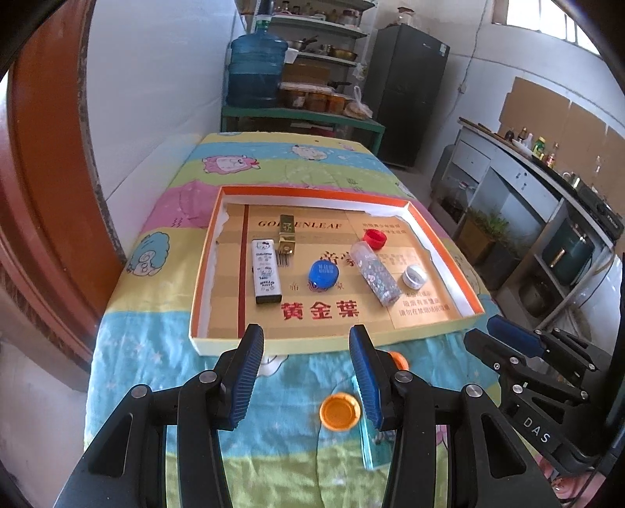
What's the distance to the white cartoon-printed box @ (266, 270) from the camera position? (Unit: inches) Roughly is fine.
Roughly 9 inches from the viewpoint.
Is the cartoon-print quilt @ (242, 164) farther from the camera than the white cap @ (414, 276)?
Yes
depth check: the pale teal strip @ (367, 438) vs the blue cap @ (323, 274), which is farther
Farther: the blue cap
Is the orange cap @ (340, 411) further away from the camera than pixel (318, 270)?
No
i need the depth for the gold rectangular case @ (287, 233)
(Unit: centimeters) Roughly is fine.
Looks like 27 centimeters.
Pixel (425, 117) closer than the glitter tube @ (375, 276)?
No
